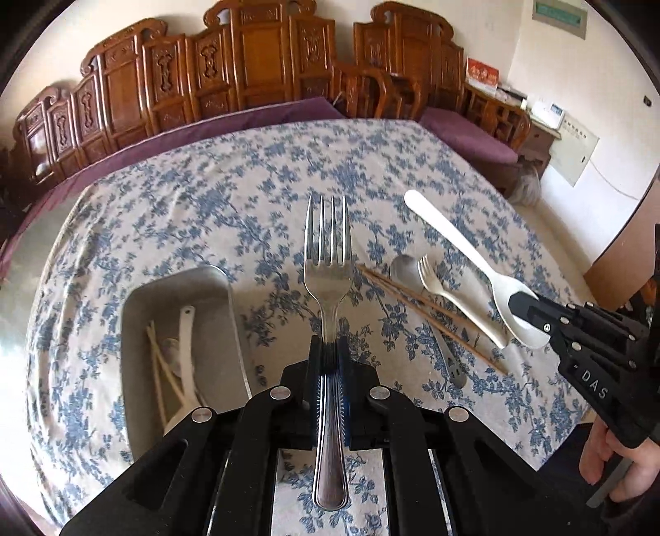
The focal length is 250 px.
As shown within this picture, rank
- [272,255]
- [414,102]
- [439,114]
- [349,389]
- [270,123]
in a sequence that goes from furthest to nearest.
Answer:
1. [439,114]
2. [270,123]
3. [414,102]
4. [272,255]
5. [349,389]

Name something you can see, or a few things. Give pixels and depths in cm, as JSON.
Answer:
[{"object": "shiny steel fork", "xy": [327, 264], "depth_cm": 14.4}, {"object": "grey metal tray", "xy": [136, 313], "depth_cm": 20.9}]

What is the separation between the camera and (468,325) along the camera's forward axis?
0.857 ft

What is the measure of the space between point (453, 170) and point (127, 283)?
2.064 ft

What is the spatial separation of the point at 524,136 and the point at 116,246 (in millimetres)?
1557

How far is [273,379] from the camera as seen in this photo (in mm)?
221

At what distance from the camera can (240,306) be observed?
0.26 metres

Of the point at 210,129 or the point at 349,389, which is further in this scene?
the point at 210,129

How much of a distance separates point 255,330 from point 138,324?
133 millimetres

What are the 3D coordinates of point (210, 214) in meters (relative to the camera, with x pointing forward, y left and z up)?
(0.345, 0.179, 0.101)

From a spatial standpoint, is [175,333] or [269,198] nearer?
[175,333]

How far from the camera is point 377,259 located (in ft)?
1.01

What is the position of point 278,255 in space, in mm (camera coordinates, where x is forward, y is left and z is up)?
(305, 63, 30)

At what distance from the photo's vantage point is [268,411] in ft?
0.23

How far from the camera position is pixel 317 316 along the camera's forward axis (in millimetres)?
262

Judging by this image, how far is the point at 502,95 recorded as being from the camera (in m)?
1.01

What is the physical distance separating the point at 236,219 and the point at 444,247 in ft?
0.97

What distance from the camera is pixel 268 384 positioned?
0.715 feet
